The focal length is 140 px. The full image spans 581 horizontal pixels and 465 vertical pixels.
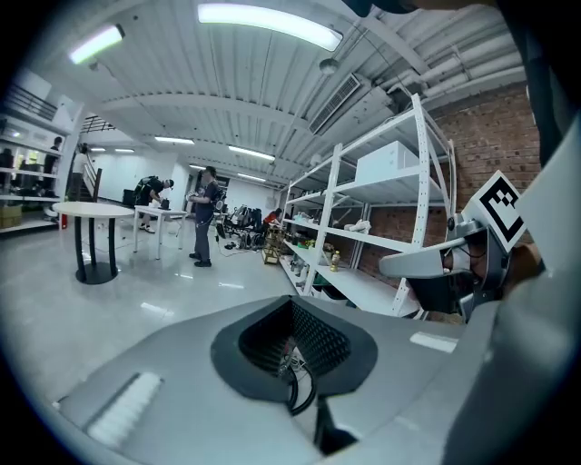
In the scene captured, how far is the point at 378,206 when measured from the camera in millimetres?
1472

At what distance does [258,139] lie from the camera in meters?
3.176

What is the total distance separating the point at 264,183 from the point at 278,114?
3.657m

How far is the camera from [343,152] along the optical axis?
1292mm

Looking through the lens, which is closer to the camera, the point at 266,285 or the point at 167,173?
the point at 266,285

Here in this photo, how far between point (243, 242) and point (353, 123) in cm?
351.7

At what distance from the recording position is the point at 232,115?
7.512 feet

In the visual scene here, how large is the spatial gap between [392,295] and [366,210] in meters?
1.063

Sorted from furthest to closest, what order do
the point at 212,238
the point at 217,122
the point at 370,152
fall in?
the point at 212,238 > the point at 217,122 > the point at 370,152

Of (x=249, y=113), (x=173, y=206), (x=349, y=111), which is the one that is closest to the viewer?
(x=349, y=111)

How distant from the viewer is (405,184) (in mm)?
744

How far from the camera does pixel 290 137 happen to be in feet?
9.567

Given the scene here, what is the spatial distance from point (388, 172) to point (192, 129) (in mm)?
4490

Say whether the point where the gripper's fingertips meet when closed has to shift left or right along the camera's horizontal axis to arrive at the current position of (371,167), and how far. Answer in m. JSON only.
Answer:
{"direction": "right", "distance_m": 0.648}

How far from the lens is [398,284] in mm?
1076

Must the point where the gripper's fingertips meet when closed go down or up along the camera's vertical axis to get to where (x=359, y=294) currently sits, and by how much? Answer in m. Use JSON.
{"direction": "down", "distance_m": 0.416}

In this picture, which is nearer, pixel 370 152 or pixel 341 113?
pixel 370 152

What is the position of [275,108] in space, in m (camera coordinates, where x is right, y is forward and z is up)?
(-0.245, 1.971, 2.179)

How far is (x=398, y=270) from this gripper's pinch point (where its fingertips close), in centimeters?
12.0

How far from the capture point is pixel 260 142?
130.03 inches

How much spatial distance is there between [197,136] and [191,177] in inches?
100.47

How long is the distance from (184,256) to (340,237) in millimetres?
2721

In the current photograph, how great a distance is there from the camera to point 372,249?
1489 mm

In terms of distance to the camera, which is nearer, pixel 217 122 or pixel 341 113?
pixel 341 113

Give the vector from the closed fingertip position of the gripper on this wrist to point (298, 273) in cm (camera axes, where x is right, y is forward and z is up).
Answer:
(13.3, 201.4, -63.2)

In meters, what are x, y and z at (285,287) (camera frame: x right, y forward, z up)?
(-0.058, 2.029, -0.876)

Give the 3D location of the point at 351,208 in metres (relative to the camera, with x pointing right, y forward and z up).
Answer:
(0.930, 1.934, 0.332)
